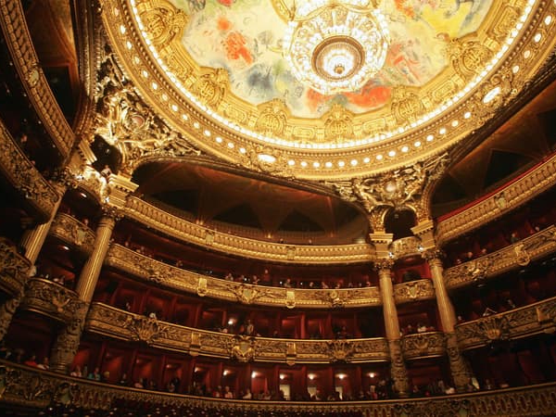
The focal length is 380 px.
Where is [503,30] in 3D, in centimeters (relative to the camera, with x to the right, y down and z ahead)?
(956, -756, 1597)

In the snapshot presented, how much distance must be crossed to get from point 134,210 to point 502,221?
16.1 m

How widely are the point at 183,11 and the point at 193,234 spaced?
10.1 metres

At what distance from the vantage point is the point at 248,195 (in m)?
22.4

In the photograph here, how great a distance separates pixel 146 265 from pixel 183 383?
500cm

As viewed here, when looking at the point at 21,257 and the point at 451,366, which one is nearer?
the point at 21,257

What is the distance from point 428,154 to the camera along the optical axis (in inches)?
740

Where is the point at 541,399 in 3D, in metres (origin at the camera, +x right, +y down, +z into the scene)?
(7.84, 5.69, 11.18)

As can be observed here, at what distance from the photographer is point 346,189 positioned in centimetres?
2040

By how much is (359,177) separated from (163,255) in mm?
10709

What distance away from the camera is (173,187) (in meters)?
21.2

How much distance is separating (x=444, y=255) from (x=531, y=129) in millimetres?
6886

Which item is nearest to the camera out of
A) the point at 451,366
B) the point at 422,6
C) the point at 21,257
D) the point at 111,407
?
the point at 21,257

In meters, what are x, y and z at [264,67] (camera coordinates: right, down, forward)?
(-0.68, -7.31, 19.82)

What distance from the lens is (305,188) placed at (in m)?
20.8

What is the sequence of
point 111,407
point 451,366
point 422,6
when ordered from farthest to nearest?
1. point 422,6
2. point 451,366
3. point 111,407

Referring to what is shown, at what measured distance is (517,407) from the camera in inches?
458

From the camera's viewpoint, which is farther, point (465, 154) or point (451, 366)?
point (465, 154)

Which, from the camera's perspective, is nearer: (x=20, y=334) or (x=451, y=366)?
(x=20, y=334)

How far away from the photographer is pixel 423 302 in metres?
17.7

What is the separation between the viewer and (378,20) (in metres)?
14.5

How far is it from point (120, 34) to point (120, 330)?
1109 cm

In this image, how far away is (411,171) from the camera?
19.4m
